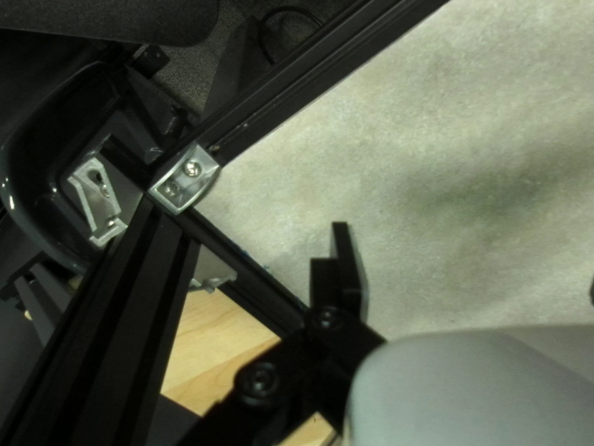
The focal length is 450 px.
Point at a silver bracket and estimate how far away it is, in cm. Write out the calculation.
Location: (179, 186)
Opposite edges: (162, 204), (208, 154)
Apparent size = √((208 - 162)² + (204 - 154)²) = 68 px
True size ≈ 3.4 cm
Distance from the camera = focal length · true size / apparent size = 450 · 3.4 / 68 = 22.5 cm
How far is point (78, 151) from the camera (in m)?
0.258
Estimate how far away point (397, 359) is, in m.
0.077
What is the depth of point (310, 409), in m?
0.104
